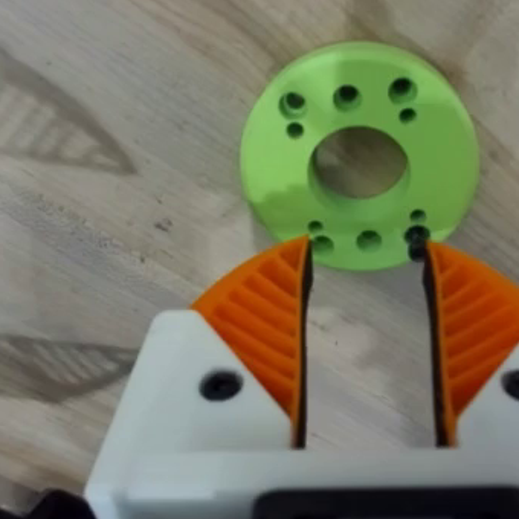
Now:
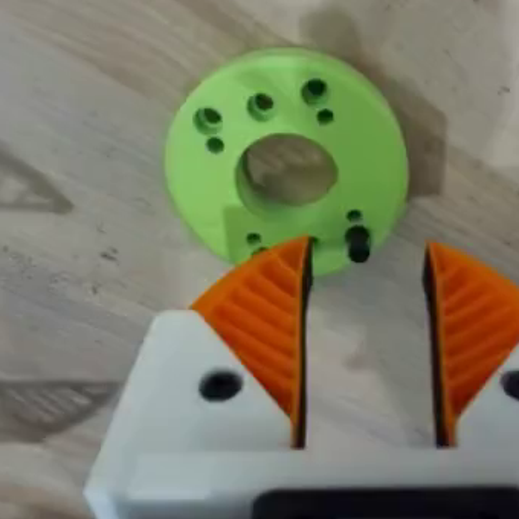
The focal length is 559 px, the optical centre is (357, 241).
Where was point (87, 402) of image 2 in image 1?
[114, 368]
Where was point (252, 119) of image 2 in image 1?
[336, 109]
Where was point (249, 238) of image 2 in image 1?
[311, 226]
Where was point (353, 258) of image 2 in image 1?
[411, 256]
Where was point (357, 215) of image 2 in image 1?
[421, 216]
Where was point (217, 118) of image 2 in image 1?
[300, 104]
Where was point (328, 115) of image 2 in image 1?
[411, 114]
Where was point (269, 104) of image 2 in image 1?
[355, 96]
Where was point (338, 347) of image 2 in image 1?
[365, 342]
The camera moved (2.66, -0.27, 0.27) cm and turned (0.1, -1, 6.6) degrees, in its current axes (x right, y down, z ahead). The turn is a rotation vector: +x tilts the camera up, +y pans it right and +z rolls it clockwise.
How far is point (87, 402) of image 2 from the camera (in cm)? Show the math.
Same point in image 1: (114, 368)
Lens distortion: small
With the camera's turn undone = (114, 368) rotated by (-0.1, 1, -6.6) degrees = (141, 394)
Parallax in x = 141 - 87 = 54 px
Pixels from centre = 141 - 357 = -216 px
Depth = (focal length × move right - pixels from centre × move ahead) / parallax = (559 × 2.66 - (-216) × 0.27) / 54 = (1486.94 - (-58.32)) / 54 = 1545.26 / 54 = 28.6 cm
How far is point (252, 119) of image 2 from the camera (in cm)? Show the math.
Same point in image 1: (336, 109)
Lens distortion: small
With the camera's turn undone = (336, 109) rotated by (-0.1, 1, -6.6) degrees = (331, 113)
Parallax in x = 331 - 252 = 79 px
Pixels from centre = 331 - 357 = -26 px
Depth = (focal length × move right - pixels from centre × move ahead) / parallax = (559 × 2.66 - (-26) × 0.27) / 79 = (1486.94 - (-7.02)) / 79 = 1493.96 / 79 = 18.9 cm
